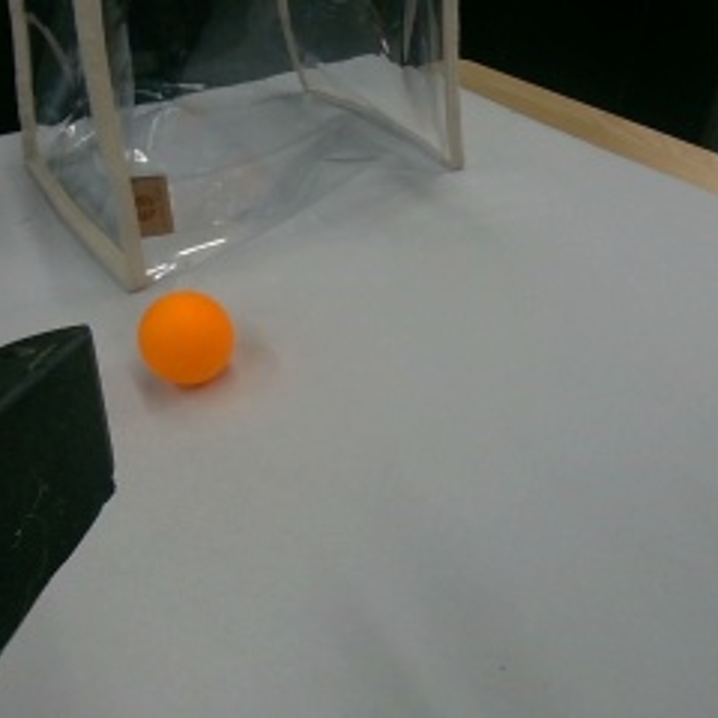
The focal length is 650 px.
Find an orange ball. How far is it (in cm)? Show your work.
Location: (186, 327)
Edges: (185, 291), (185, 384)
Span in the image = 384 − 291 = 93 px
True span ≈ 3.9 cm
Depth = focal length × true span ÷ span in the image = 650 × 3.9 ÷ 93 = 27.3 cm
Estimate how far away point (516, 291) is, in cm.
33.6
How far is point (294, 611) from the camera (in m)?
0.207
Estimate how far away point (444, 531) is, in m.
0.228
